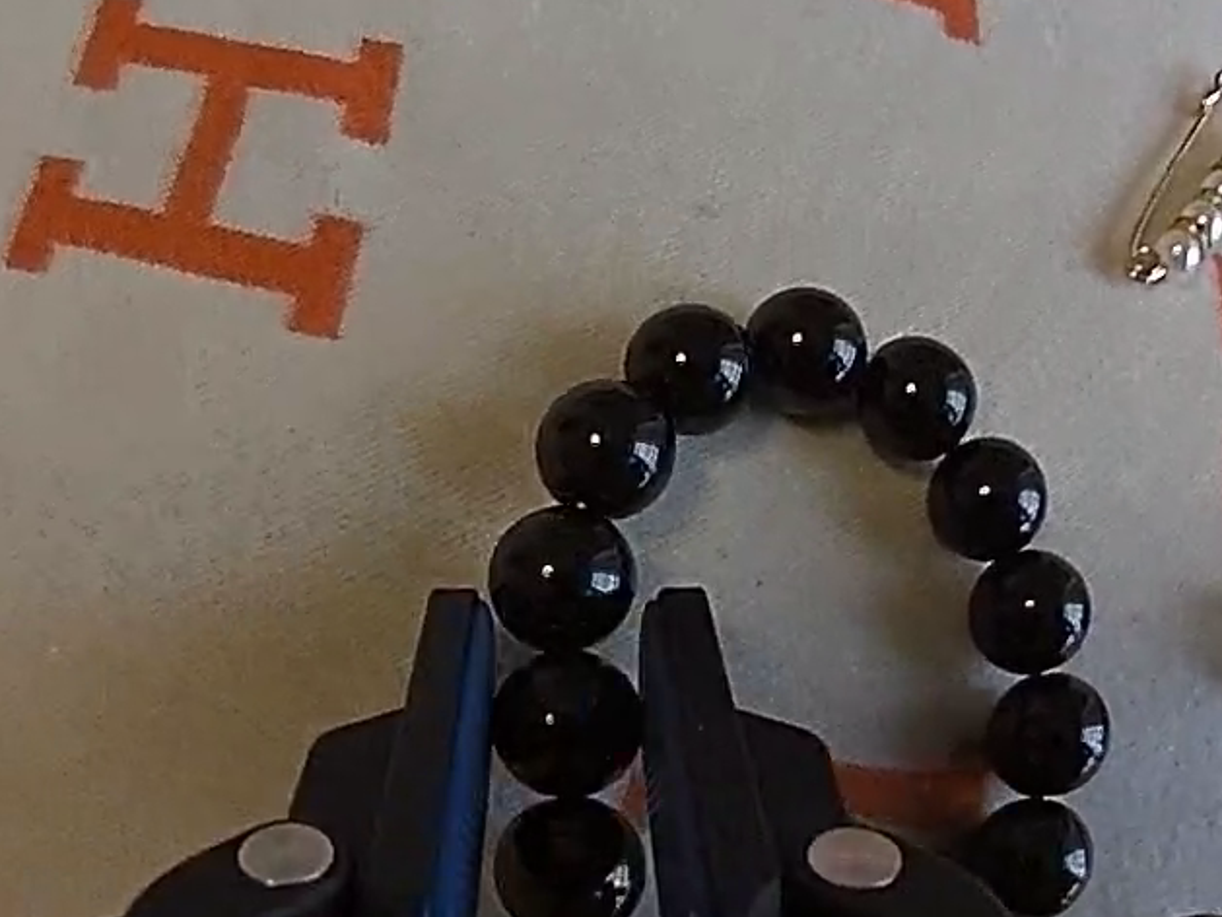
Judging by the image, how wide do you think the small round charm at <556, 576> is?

1.5 centimeters.

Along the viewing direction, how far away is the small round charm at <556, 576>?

12.2 centimeters.

